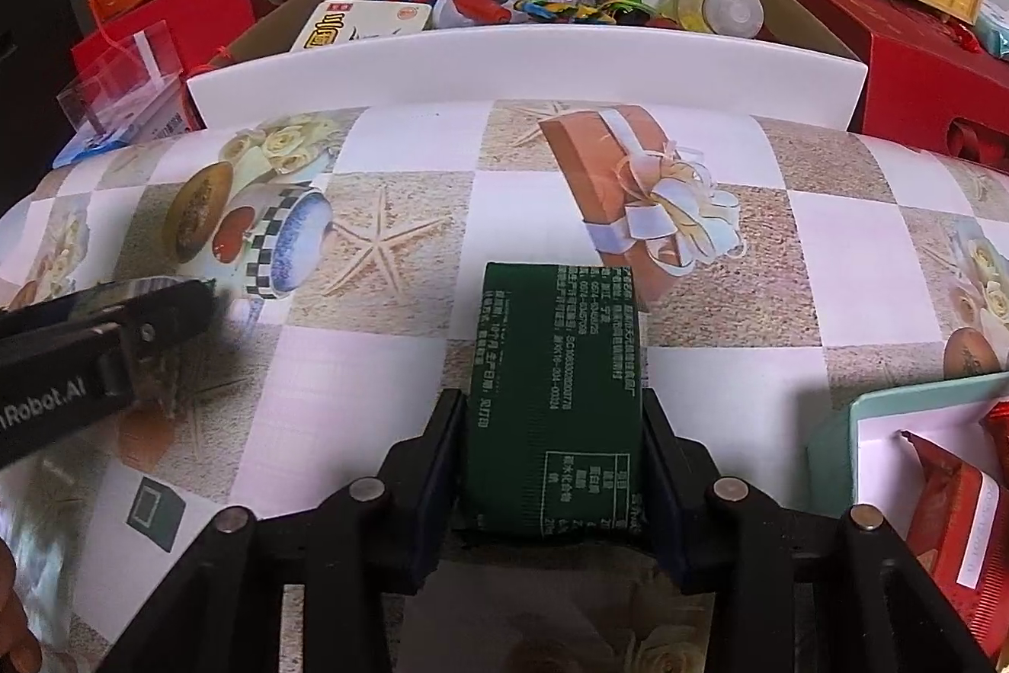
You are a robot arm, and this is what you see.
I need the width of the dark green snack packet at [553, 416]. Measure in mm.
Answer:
39
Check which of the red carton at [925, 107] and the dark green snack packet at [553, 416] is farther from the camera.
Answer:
red carton
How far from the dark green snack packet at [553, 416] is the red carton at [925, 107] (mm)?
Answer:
344
